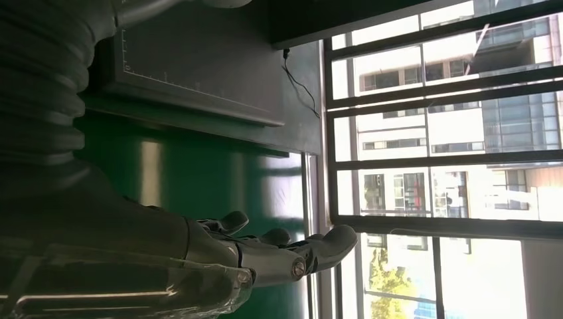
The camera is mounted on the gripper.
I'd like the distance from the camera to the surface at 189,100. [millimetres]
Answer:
343 mm.
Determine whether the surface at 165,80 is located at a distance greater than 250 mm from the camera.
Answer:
Yes.
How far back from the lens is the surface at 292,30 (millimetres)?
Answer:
That's 520 mm.
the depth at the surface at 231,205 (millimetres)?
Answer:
Maybe 558 mm.
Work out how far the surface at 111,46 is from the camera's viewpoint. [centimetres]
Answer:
26.1 cm from the camera.
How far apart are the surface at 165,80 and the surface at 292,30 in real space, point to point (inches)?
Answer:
Roughly 11.7 in.
